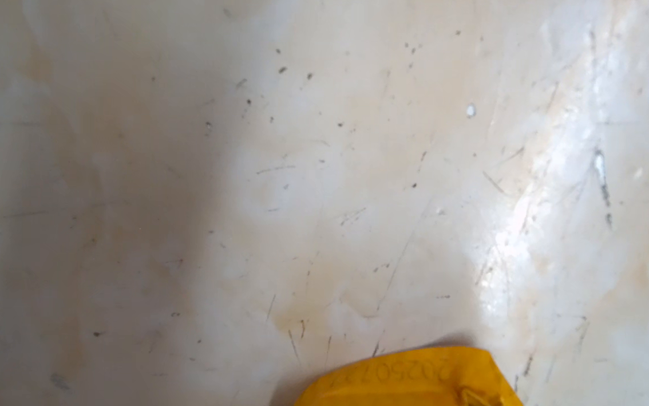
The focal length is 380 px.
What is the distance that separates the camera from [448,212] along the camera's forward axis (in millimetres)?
83

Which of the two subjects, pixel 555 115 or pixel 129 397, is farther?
pixel 129 397

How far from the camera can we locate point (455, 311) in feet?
0.29

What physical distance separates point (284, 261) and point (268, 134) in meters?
0.03

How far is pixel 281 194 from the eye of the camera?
0.285ft

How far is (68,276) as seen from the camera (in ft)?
0.31

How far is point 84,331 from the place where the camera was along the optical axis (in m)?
0.10

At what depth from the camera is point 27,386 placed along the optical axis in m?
0.10

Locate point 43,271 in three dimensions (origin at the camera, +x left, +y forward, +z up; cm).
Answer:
(6.3, 9.5, -1.5)

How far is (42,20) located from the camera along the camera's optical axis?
86 mm

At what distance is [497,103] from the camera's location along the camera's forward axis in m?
0.08

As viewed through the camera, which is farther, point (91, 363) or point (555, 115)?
point (91, 363)

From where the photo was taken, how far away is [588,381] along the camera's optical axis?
8.6 centimetres

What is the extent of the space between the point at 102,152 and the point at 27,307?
0.04 metres

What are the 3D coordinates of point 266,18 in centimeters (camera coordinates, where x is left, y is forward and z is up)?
(1.1, 8.1, 3.4)

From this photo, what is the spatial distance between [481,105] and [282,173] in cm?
4.5

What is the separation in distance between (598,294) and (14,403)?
5.67 inches

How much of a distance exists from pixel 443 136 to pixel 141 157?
0.07m

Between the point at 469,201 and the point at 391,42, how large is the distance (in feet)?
0.12

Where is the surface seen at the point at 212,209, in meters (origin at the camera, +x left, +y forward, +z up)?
(0.024, 0.089, -0.002)
